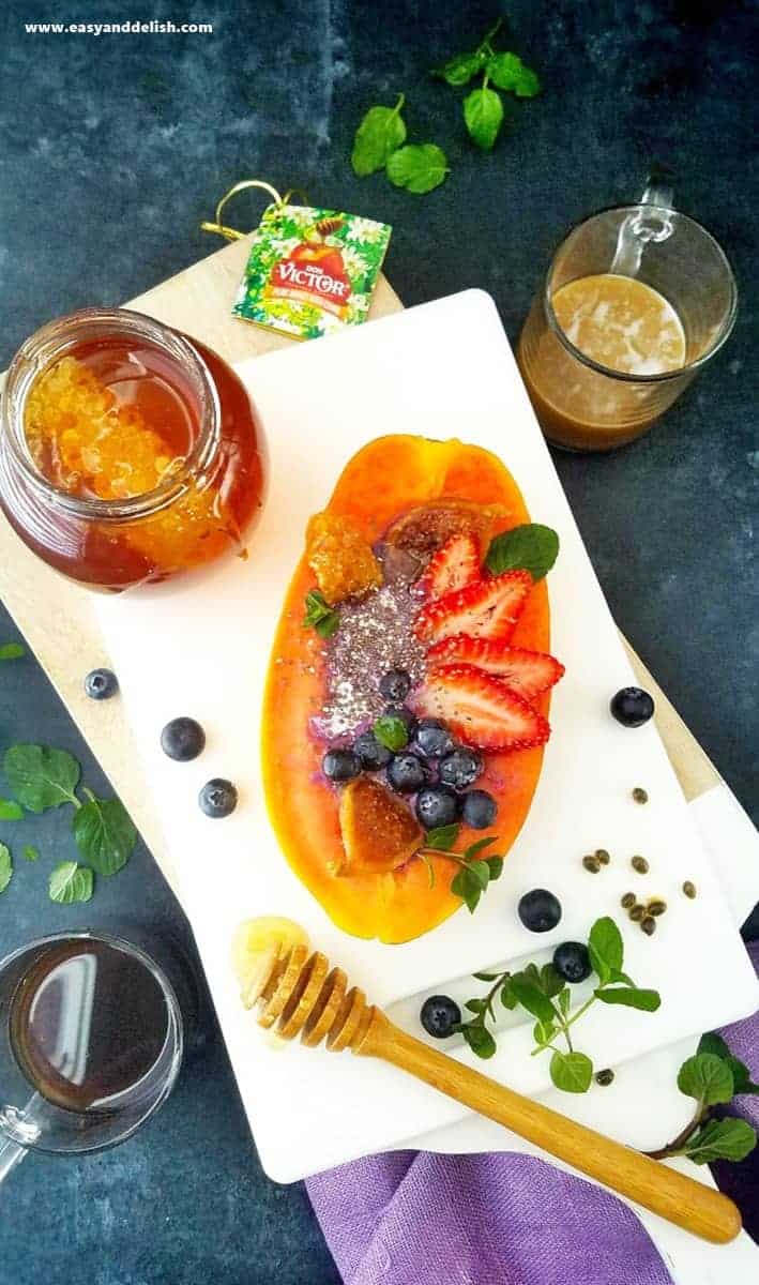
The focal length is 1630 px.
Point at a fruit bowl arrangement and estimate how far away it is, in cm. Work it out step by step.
Pixel: (409, 686)
Opposite edges: (378, 937), (439, 443)
Span in the image = √((439 - 378)² + (937 - 443)²) = 498 px
Physical span ≈ 17.2 cm
Distance from the camera = focal length · physical span / span in the image = 1630 · 17.2 / 498 = 56.3 cm
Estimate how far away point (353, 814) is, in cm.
55.4
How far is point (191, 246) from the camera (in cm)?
66.3
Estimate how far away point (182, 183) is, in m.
0.67
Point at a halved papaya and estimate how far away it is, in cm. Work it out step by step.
Pixel: (301, 689)
Opposite edges: (347, 932), (424, 438)
Span in the image = √((424 - 347)² + (932 - 438)²) = 500 px
Physical span ≈ 17.5 cm
Distance from the camera = focal length · physical span / span in the image = 1630 · 17.5 / 500 = 57.0 cm
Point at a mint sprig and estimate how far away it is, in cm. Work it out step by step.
Pixel: (558, 1004)
Opposite edges: (473, 1048), (624, 974)
Span in the image = √((624 - 473)² + (1048 - 974)²) = 168 px
Physical span ≈ 5.7 cm
Distance from the camera = focal length · physical span / span in the image = 1630 · 5.7 / 168 = 55.3 cm
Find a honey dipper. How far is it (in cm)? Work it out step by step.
Pixel: (374, 1033)
Opposite edges: (255, 971), (737, 1229)
Span in the image = √((737 - 255)² + (1229 - 971)²) = 547 px
Physical span ≈ 18.3 cm
Distance from the camera = focal length · physical span / span in the image = 1630 · 18.3 / 547 = 54.5 cm
